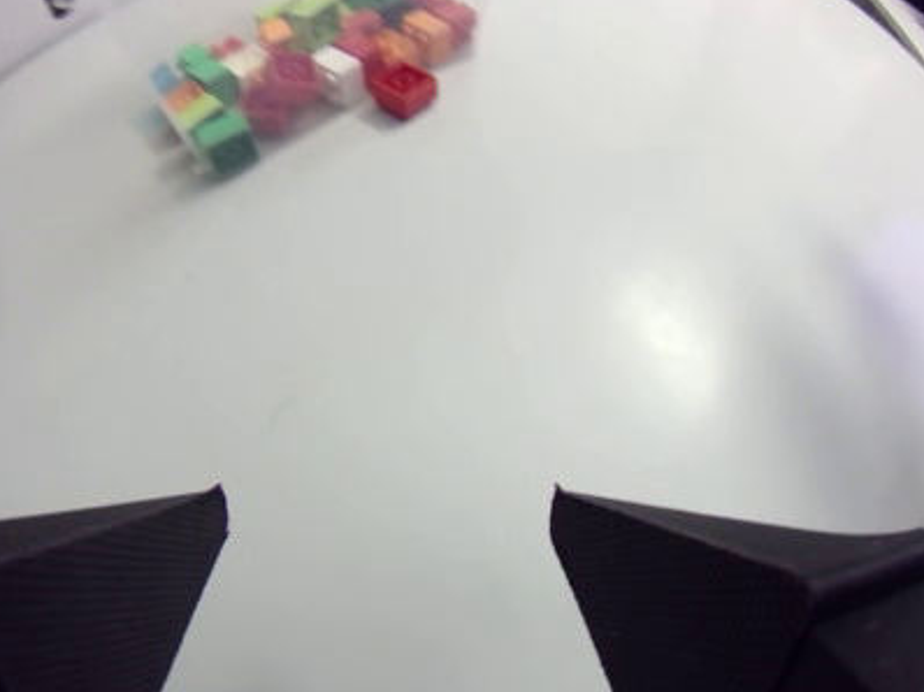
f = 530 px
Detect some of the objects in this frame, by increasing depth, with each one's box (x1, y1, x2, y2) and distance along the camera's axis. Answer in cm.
1. green toy block: [183, 56, 239, 104]; 24.5 cm
2. orange toy block: [258, 19, 293, 49]; 24.6 cm
3. white toy block: [221, 44, 269, 88]; 25.6 cm
4. green toy block: [169, 93, 225, 135]; 27.5 cm
5. red toy block: [341, 9, 383, 37]; 27.8 cm
6. red toy block: [262, 51, 323, 109]; 28.5 cm
7. red toy block: [239, 88, 295, 137]; 29.8 cm
8. green toy block: [193, 109, 258, 176]; 30.0 cm
9. orange toy block: [376, 30, 423, 67]; 31.3 cm
10. red toy block: [369, 63, 436, 121]; 31.5 cm
11. white toy block: [313, 46, 367, 107]; 31.7 cm
12. orange toy block: [402, 9, 455, 65]; 32.0 cm
13. red toy block: [429, 2, 478, 46]; 32.1 cm

